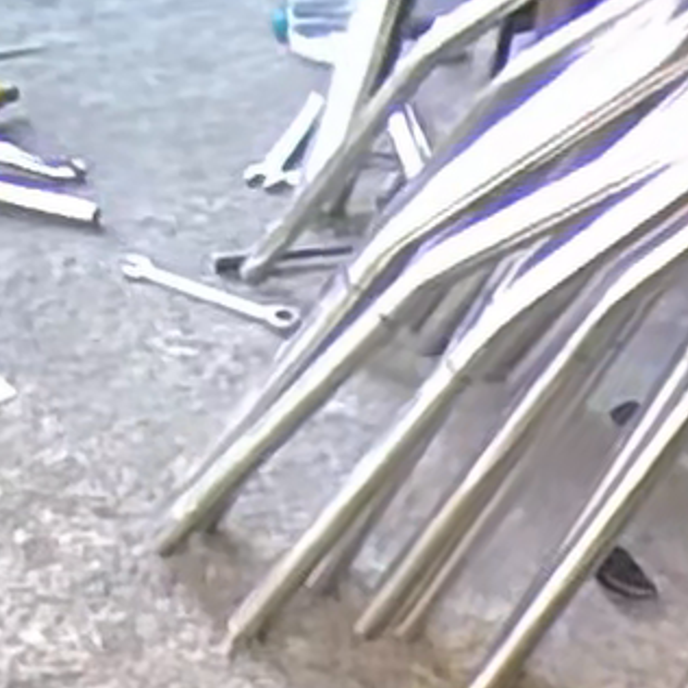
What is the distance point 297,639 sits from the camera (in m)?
0.94

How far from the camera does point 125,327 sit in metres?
1.20

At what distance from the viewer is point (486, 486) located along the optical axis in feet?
2.85

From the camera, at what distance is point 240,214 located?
1.35 metres

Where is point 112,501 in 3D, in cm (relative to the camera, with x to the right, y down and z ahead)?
(-15.8, 10.7, 102.2)

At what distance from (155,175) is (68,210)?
106 mm

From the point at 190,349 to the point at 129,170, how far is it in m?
0.28

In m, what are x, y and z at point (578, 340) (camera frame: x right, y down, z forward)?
(0.125, -0.001, 0.820)

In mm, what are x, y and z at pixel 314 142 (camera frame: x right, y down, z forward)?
(-29, -188, 1463)

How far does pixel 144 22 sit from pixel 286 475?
0.82 meters

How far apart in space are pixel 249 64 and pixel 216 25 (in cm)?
9.8

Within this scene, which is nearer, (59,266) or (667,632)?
(667,632)

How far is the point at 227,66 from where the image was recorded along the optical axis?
5.338 ft

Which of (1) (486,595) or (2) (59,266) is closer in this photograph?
(1) (486,595)

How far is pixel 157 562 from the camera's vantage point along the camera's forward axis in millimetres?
968

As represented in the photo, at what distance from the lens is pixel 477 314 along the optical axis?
84.2cm

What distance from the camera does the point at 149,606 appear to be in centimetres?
94.2

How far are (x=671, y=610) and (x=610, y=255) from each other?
290 millimetres

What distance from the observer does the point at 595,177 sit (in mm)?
813

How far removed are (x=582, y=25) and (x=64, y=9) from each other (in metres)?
0.88
